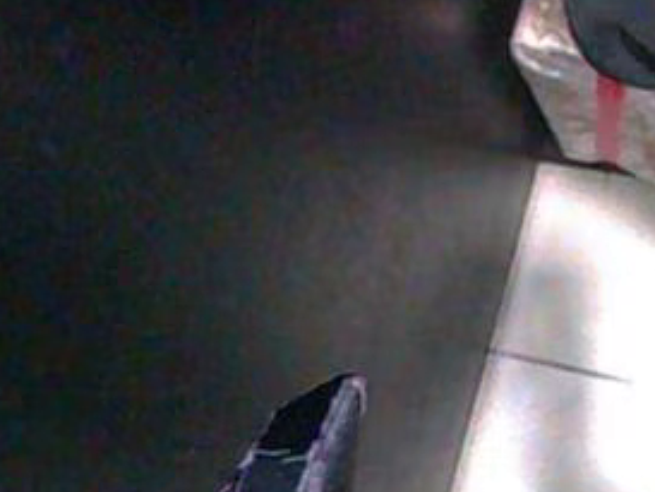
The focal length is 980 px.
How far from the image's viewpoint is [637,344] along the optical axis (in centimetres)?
66.6

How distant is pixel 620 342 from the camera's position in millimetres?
670

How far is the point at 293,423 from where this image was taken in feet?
0.324

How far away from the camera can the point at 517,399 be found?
27.09 inches

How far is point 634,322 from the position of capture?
0.669m

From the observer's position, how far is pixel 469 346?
64.8cm
